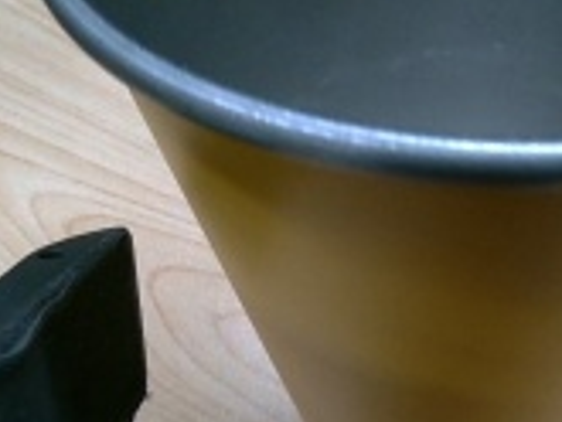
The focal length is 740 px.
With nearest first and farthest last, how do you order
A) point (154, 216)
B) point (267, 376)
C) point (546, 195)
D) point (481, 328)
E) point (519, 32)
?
point (546, 195)
point (481, 328)
point (519, 32)
point (267, 376)
point (154, 216)

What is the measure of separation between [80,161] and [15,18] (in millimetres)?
78

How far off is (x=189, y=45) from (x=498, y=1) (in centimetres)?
5.2

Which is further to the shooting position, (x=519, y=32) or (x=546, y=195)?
(x=519, y=32)

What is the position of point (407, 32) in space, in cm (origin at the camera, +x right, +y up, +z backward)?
(2.1, 2.9, -12.1)

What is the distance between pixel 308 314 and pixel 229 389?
0.093m

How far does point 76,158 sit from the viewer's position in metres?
0.216

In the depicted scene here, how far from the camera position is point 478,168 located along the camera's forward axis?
40 mm

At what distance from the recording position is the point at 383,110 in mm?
117

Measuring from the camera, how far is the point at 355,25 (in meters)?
0.120

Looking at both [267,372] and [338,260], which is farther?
[267,372]

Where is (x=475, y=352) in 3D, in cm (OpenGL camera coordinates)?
(1.9, -1.4, -6.9)

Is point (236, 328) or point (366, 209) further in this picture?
point (236, 328)

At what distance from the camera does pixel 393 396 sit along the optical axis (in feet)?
0.275

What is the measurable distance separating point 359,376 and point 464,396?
12 mm

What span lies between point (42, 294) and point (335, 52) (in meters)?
0.064

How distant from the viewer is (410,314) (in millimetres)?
65

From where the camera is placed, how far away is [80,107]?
0.230 m

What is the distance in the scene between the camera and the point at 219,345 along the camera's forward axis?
0.169 meters

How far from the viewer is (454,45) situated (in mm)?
119

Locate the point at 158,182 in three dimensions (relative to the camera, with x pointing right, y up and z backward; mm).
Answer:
(-32, 8, -205)

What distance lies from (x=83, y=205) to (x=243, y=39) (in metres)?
0.106

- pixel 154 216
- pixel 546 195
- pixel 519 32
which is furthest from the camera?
pixel 154 216
